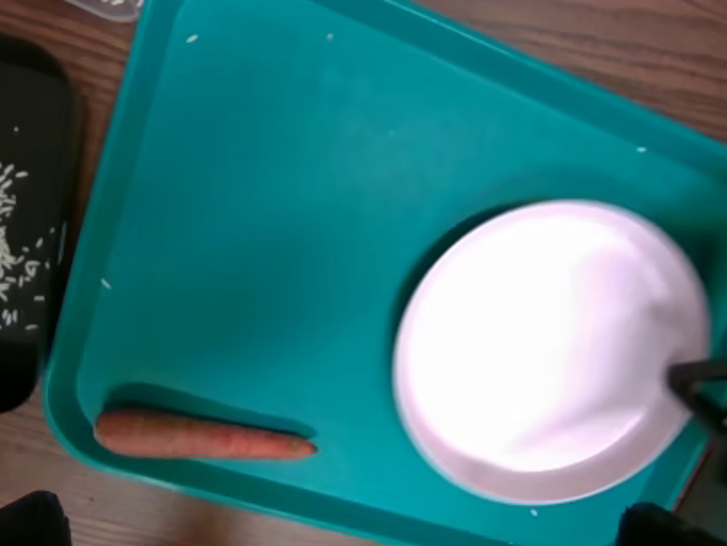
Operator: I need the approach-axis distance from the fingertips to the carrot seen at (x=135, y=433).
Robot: 0.195 m
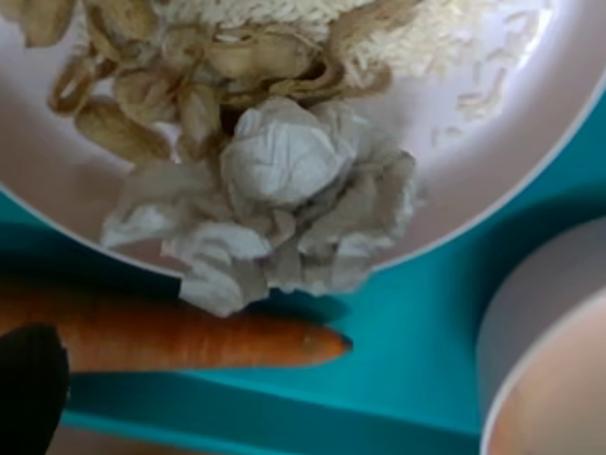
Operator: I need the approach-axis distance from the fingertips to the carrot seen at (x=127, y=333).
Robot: 0.060 m
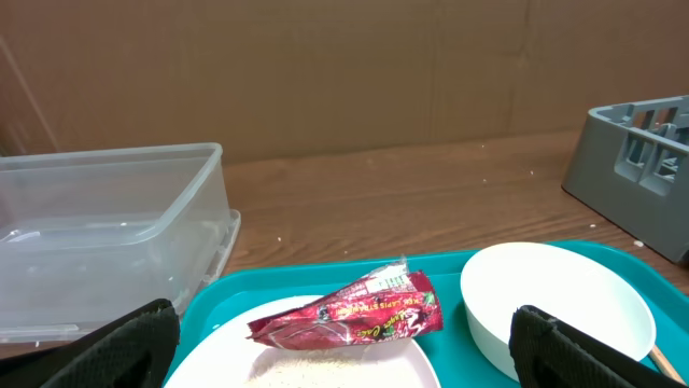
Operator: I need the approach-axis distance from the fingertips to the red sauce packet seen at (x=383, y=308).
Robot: 0.117 m
